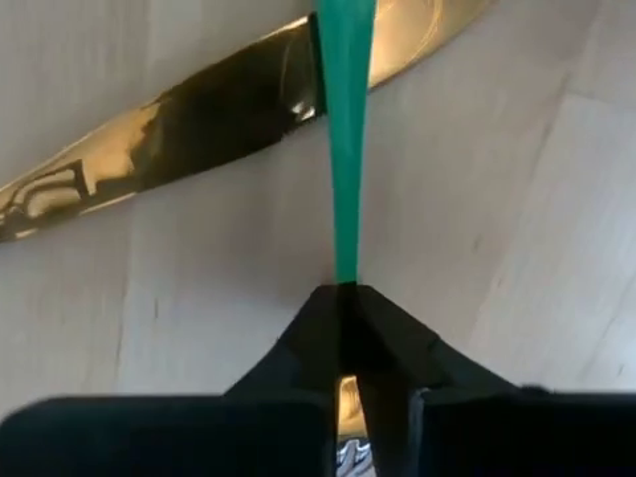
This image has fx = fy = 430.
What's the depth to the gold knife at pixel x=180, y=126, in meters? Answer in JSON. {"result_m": 0.082}
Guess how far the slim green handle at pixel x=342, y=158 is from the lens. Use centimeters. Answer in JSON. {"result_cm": 9.5}
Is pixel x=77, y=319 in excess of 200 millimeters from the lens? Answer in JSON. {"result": false}
